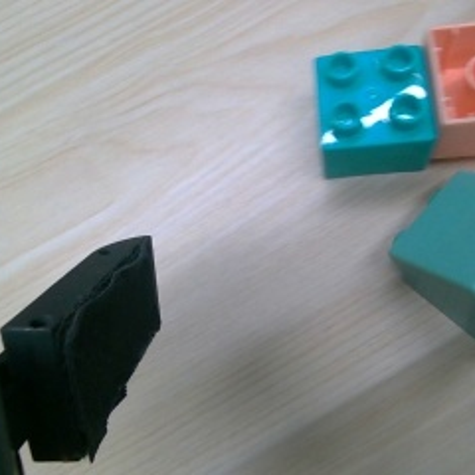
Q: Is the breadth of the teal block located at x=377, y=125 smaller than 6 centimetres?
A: yes
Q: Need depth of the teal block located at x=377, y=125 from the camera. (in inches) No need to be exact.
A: ~5 inches
